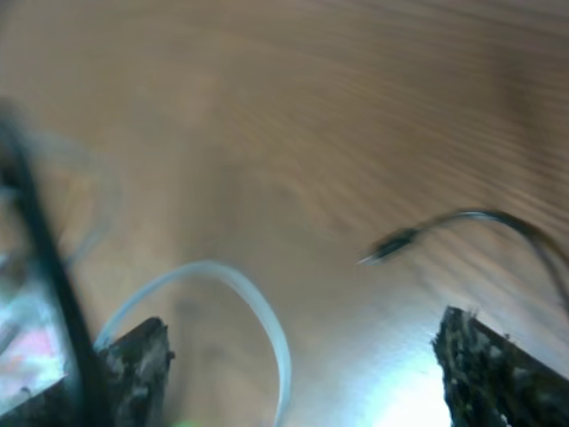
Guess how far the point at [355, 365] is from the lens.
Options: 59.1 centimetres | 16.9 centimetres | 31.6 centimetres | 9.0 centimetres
31.6 centimetres
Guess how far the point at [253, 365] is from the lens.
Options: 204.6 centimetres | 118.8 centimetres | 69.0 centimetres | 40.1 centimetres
40.1 centimetres
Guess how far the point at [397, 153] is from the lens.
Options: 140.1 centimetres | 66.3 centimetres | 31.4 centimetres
31.4 centimetres
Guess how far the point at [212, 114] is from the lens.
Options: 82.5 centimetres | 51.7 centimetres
51.7 centimetres
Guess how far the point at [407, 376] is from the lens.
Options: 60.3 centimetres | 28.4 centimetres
28.4 centimetres
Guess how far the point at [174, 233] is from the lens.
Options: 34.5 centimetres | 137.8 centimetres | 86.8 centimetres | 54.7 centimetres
54.7 centimetres
